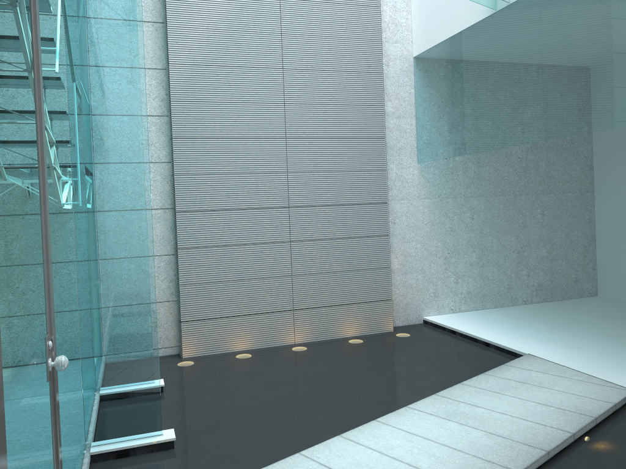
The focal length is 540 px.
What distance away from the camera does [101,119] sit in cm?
277

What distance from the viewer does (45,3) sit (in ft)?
6.76

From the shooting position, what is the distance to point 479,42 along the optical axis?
4.47 m

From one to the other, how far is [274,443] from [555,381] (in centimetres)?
185

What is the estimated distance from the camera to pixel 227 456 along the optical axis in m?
2.73

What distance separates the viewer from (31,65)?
169 centimetres

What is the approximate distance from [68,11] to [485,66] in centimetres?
314

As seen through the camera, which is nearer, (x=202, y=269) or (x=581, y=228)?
(x=202, y=269)

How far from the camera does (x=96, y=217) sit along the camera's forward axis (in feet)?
9.07

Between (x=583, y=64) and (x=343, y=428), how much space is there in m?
2.70

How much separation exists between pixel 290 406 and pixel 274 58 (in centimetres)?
298

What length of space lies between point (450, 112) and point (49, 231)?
12.8 ft

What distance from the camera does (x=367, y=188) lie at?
16.8 feet

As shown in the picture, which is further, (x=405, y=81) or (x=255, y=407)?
(x=405, y=81)

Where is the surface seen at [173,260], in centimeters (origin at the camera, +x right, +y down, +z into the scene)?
(-121, 39, 473)

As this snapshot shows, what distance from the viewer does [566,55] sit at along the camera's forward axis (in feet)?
11.8

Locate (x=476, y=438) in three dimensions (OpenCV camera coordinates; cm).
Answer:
(81, 110, 268)

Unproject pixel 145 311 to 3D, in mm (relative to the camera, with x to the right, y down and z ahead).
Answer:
(-881, 501, 2843)

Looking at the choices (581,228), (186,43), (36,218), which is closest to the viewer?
(36,218)

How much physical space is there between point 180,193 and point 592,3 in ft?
10.9

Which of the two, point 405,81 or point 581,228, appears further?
point 581,228

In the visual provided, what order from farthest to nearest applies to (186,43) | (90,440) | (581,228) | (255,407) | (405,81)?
(581,228)
(405,81)
(186,43)
(255,407)
(90,440)

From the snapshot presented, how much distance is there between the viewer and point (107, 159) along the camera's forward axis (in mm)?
2780
